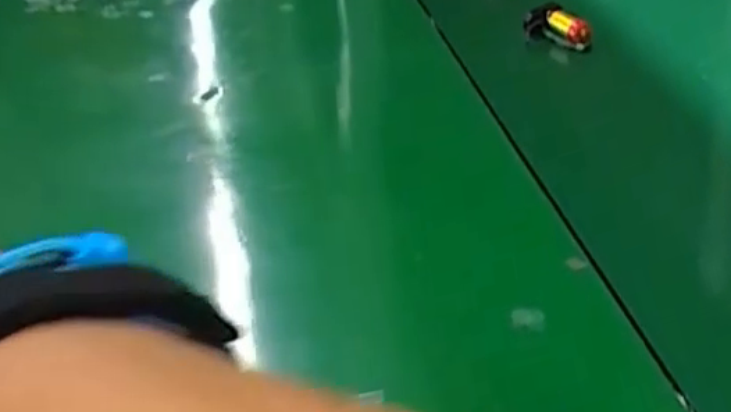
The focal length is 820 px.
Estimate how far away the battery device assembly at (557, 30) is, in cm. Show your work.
Endpoints: (526, 16), (592, 36)
Physical size ~ 5.1 cm
Size in the image = sqrt((592 - 526)**2 + (36 - 16)**2) = 69 px
Distance = focal length * physical size / size in the image = 820 * 5.1 / 69 = 60.6 cm
